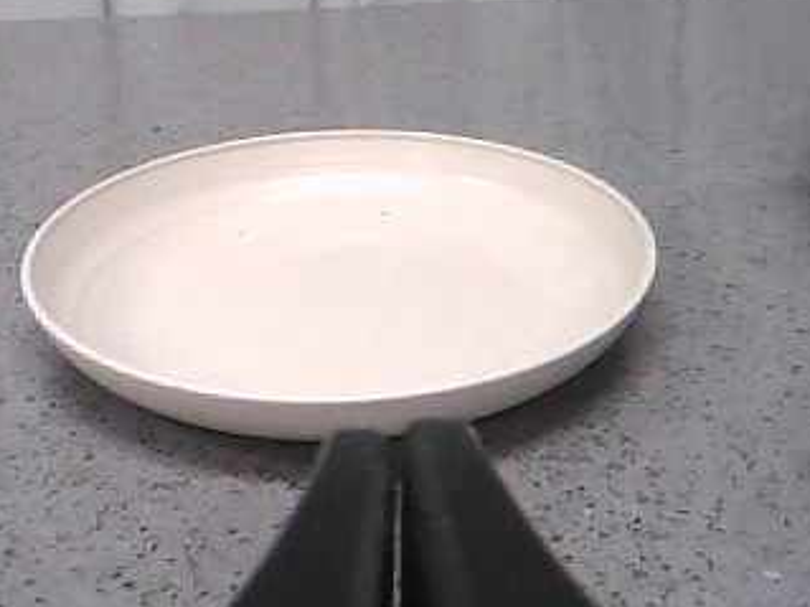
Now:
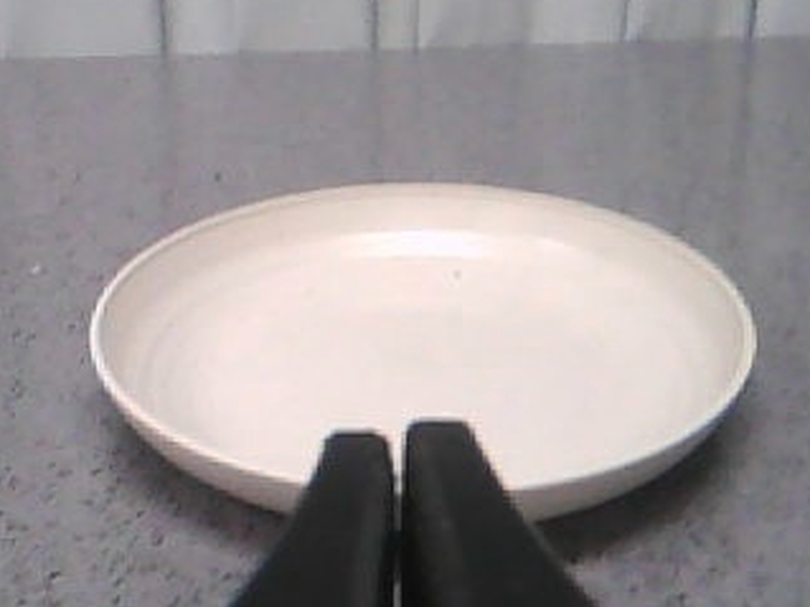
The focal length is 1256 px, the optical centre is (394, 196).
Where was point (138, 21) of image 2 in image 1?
out of view
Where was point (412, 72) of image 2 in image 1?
[351, 30]
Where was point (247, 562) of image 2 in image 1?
[174, 475]
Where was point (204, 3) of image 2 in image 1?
out of view
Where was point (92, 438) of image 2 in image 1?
[28, 368]
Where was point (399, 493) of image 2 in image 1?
on the gripper
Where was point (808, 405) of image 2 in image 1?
[712, 320]
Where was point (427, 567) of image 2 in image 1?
on the gripper
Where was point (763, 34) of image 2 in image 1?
out of view
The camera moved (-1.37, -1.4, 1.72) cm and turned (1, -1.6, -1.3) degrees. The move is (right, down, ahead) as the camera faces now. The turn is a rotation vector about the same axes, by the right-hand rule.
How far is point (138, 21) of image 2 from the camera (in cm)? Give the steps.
Same point in image 1: out of view, so can't triangulate
Estimated depth ≈ 77.2 cm
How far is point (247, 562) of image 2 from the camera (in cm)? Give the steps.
Same point in image 1: (174, 475)
Lens distortion: small
Corrected for the turn = (174, 475) rotated by (-1, 1.6, 1.3) degrees = (203, 492)
Shift in y = 492 − 562 = -70 px
Pixels from centre = 492 − 196 = 296 px
Depth = (focal length × move down − pixels from centre × move ahead) ÷ shift = (1256 × (-1.4) − 296 × 1.72) ÷ (-70) = (-1758.4 − 509.12) ÷ (-70) = -2267.52 ÷ (-70) = 32.4 cm
